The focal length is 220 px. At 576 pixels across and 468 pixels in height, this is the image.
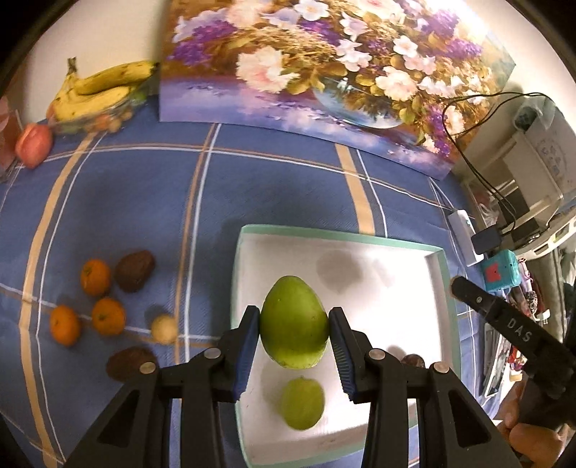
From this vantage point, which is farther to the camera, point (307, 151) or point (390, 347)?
point (307, 151)

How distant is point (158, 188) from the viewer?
0.22 meters

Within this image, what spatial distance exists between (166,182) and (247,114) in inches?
6.37

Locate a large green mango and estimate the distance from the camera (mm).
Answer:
(293, 326), 101 mm

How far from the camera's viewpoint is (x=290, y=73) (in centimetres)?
23.5

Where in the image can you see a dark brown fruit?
(412, 360)

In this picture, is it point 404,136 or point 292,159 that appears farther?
point 404,136

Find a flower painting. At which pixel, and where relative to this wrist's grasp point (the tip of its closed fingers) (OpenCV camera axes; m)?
(324,72), offset (0.048, -0.293, 0.105)

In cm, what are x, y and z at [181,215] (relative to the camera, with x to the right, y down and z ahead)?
(-11.8, -4.1, 21.5)

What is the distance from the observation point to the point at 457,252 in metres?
0.35

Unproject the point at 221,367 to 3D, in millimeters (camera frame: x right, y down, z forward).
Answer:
(-25, 40, 68)

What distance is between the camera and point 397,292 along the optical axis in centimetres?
26.1

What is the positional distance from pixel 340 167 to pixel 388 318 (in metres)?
0.23

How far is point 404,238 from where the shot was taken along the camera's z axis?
0.967 ft

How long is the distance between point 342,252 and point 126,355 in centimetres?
25.0

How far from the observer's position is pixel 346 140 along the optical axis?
0.34 meters

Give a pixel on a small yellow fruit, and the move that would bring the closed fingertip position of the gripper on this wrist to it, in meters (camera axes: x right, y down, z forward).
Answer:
[164, 328], offset (-0.107, 0.028, 0.026)

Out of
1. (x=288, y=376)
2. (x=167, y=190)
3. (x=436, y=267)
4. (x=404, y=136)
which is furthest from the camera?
(x=404, y=136)

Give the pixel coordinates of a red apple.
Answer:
[34,144]

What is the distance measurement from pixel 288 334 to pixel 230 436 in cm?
15.3

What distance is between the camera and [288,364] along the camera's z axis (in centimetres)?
10.7

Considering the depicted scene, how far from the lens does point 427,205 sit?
36.3 cm
